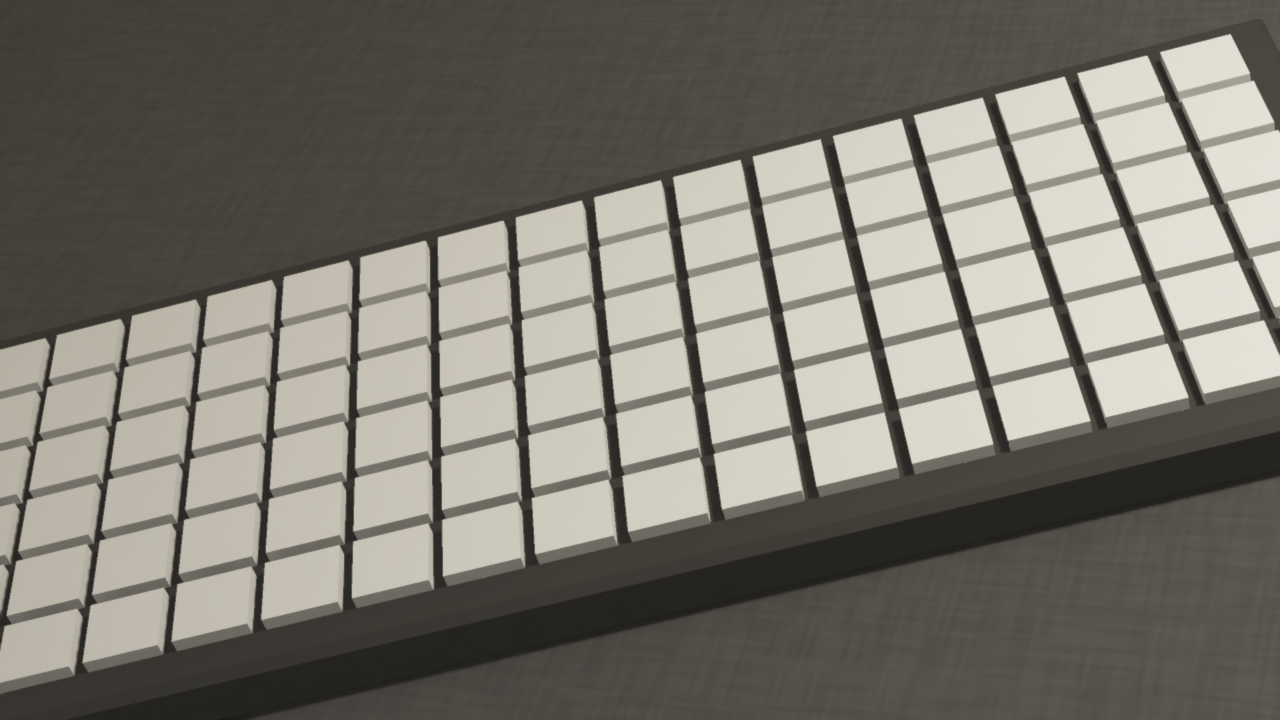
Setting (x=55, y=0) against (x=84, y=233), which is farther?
(x=55, y=0)

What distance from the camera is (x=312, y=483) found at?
1.628 ft

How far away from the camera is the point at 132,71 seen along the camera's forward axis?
67.6cm

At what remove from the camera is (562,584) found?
458 millimetres

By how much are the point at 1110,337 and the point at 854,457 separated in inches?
2.24

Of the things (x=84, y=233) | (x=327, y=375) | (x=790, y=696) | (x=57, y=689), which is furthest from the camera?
(x=84, y=233)

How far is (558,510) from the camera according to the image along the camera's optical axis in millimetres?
469

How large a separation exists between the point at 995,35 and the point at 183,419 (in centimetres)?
22.0

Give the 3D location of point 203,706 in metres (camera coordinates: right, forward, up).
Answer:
(-0.087, 0.469, -0.069)

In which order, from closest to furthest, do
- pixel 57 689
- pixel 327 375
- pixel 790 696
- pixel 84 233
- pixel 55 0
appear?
pixel 790 696 < pixel 57 689 < pixel 327 375 < pixel 84 233 < pixel 55 0

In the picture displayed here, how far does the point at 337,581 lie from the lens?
47.0 centimetres

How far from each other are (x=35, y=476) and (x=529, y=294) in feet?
0.384

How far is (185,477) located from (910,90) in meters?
0.199

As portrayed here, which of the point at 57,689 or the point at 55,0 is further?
the point at 55,0

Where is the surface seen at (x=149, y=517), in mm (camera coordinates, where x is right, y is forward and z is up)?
(-105, 500, -34)

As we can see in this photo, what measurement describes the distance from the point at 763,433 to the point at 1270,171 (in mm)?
121

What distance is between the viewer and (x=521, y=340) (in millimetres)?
517

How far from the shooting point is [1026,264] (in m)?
0.488

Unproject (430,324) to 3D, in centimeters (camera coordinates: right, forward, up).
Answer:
(-4.7, 52.9, 0.8)

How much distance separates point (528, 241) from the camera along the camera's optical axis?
0.538 m

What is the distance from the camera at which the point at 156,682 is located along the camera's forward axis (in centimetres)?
46.6

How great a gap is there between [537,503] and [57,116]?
10.35 inches

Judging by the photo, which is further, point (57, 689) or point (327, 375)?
point (327, 375)
